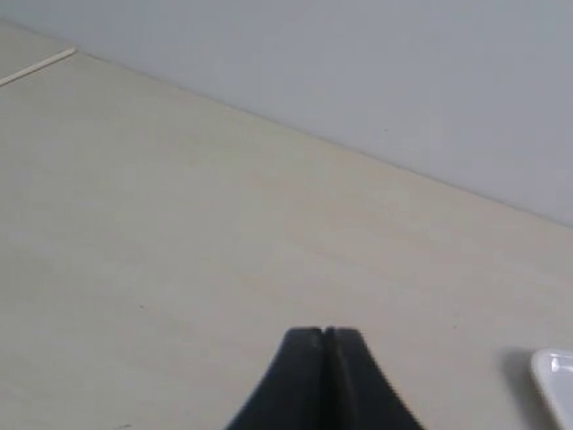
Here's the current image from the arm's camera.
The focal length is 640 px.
the depth at the spot at x=215, y=306? Tell me briefly.

Somewhere near 42.6 cm.

Hey, which is nearer the camera, the spot at x=493, y=1 or the spot at x=137, y=33? Tell me briefly.

The spot at x=493, y=1, it seems.

What distance is the spot at x=201, y=286 from the camera at? Tell me briefly.

43.8 cm, roughly.

Judging by depth only, is the spot at x=148, y=277 nearer to the viewer than the spot at x=515, y=188?

Yes.

I'd like to know the distance between the spot at x=137, y=33 and the spot at x=391, y=89. Answer in a sentence.

They're about 27.6 cm apart.

